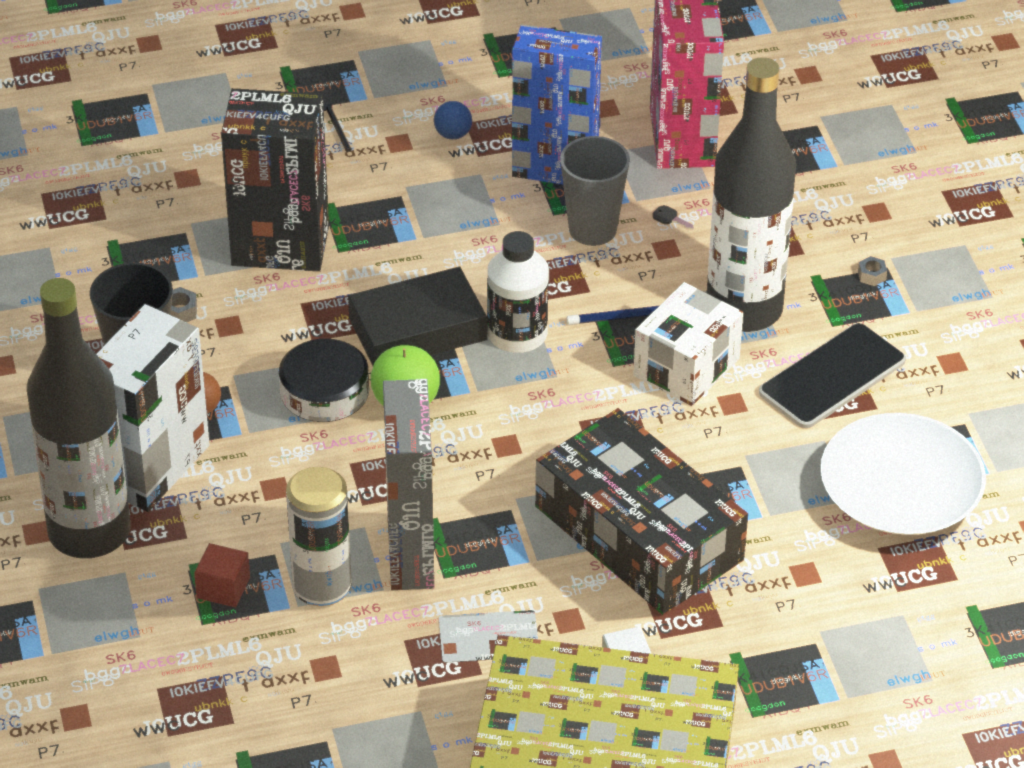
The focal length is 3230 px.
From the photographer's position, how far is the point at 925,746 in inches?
109.62

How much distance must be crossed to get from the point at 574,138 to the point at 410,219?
0.184 m

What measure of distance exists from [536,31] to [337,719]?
76.9 centimetres

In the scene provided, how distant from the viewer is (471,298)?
3122mm

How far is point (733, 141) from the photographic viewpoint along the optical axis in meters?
3.006

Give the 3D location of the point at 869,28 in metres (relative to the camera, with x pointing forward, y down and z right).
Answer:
(3.466, -0.381, 0.383)

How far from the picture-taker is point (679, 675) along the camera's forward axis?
2762 mm

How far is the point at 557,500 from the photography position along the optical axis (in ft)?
9.636

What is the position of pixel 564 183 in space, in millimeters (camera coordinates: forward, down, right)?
(3183, -197, 52)

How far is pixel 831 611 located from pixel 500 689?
0.332 meters

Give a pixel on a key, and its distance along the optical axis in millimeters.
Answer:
[669, 217], 3250 millimeters

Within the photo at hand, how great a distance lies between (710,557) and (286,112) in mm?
610

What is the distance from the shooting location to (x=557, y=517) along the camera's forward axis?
2.953 metres

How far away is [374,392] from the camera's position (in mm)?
3040

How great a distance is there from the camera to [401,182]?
10.793 ft

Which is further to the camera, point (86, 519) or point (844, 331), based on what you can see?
point (844, 331)

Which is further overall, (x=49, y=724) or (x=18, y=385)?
(x=18, y=385)

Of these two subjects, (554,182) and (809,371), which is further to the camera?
(554,182)
